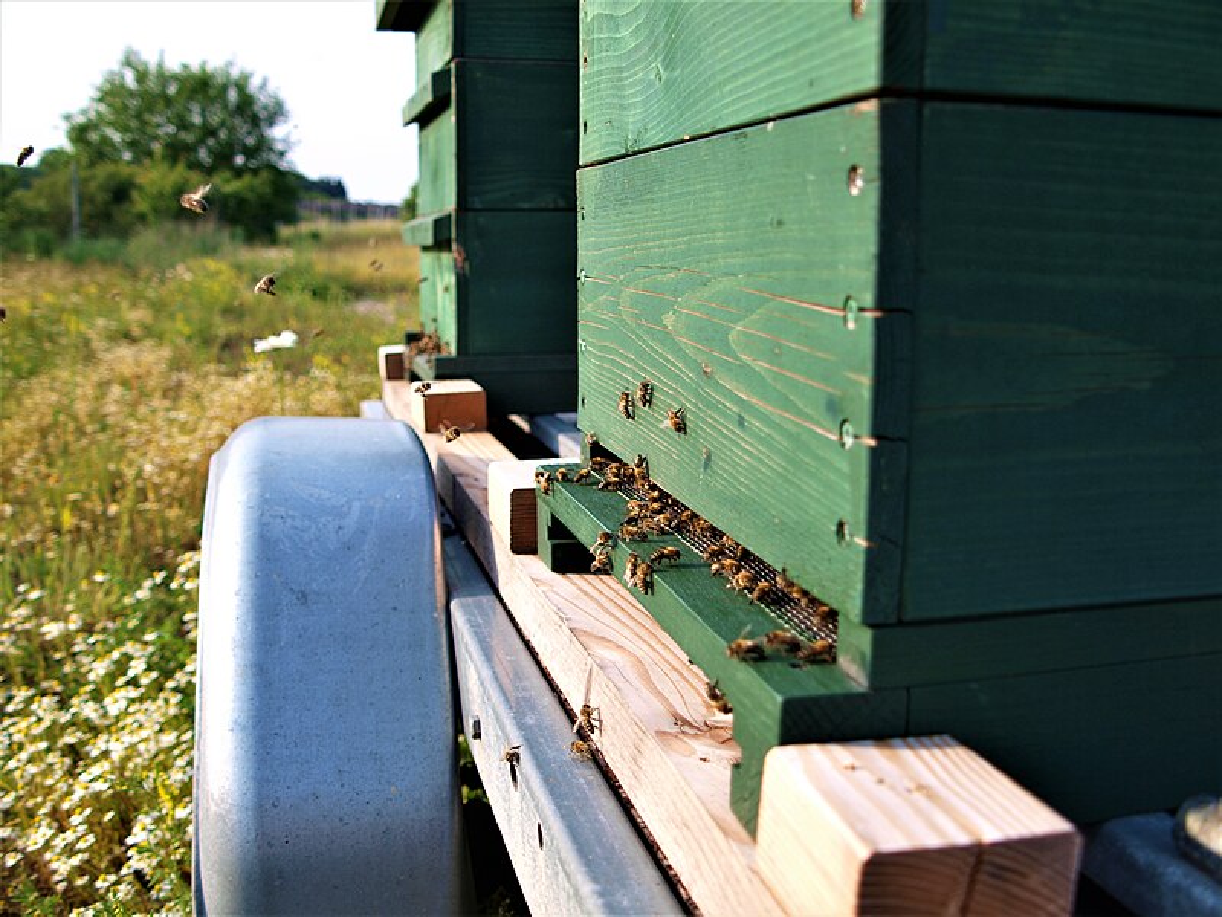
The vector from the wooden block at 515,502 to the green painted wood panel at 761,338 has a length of 42.2 centimeters.
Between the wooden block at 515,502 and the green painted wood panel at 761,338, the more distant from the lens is the wooden block.
